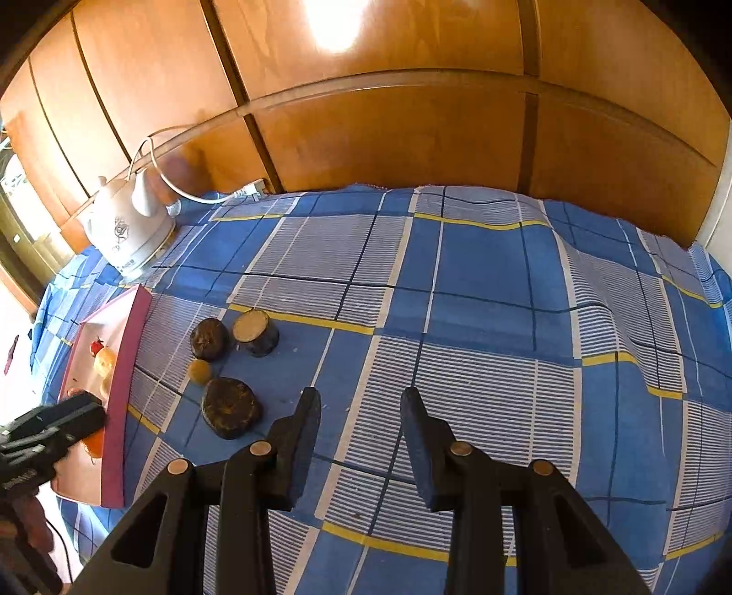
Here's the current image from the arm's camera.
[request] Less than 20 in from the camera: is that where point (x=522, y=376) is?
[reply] Yes
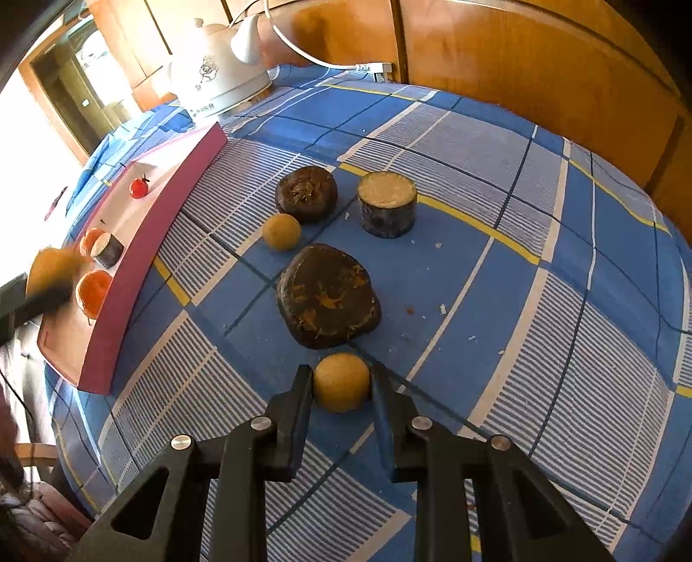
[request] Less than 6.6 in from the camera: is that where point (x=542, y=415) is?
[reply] Yes
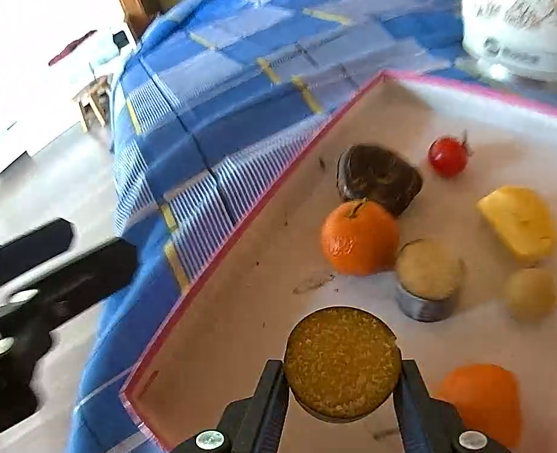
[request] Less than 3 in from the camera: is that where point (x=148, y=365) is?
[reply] No
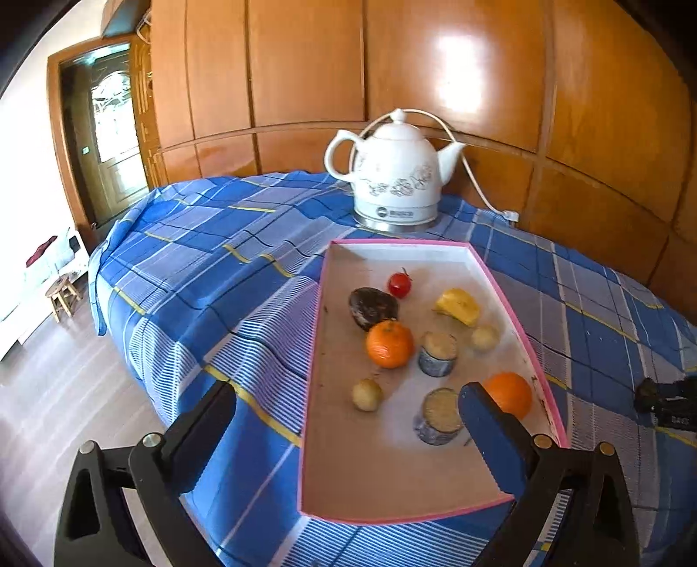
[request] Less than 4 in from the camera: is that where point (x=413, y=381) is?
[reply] No
